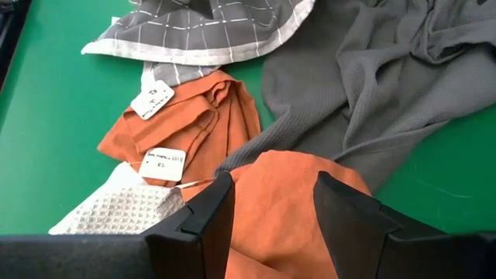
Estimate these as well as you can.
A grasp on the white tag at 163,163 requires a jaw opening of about 34 millimeters.
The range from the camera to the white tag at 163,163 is 285 millimeters.
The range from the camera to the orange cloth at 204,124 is 296 millimeters.
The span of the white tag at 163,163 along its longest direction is 49 millimeters.
